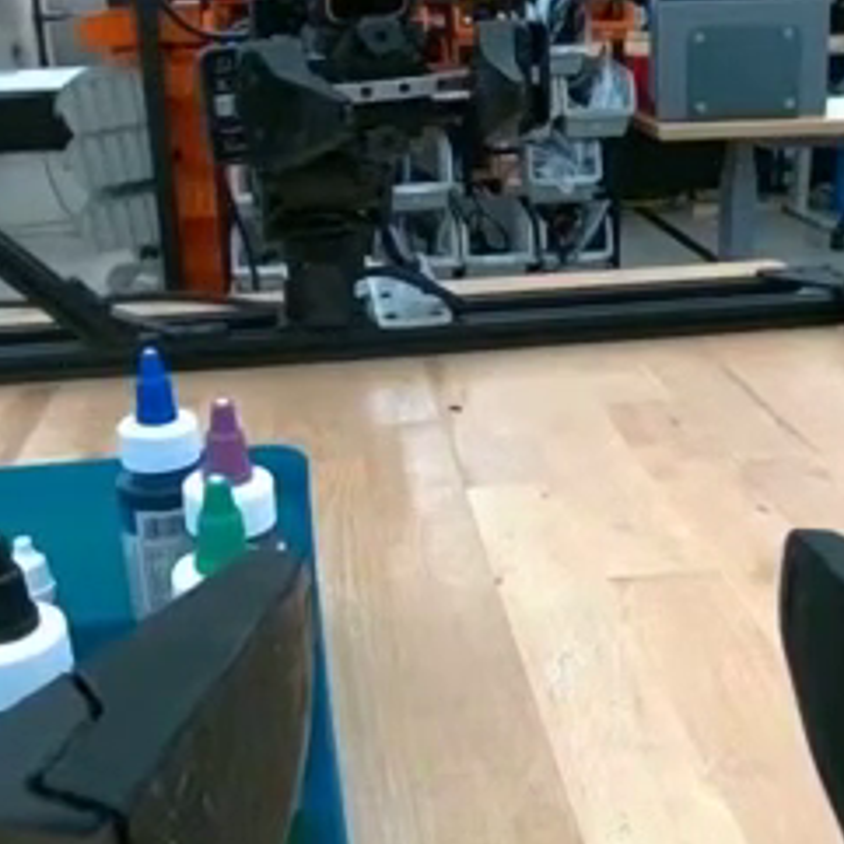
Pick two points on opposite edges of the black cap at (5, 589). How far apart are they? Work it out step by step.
Physical span ≈ 2.3 cm
Endpoints: (5, 544), (5, 642)
Apparent span = 642 - 544 = 98 px
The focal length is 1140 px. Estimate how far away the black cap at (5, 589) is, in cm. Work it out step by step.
Distance = focal length × physical span / apparent span = 1140 × 2.3 / 98 = 26.8 cm
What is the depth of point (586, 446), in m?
0.608
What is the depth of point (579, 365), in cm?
73.3
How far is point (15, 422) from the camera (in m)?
0.672
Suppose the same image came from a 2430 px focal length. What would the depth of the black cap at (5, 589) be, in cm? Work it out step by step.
Distance = focal length × physical span / apparent span = 2430 × 2.3 / 98 = 57.0 cm
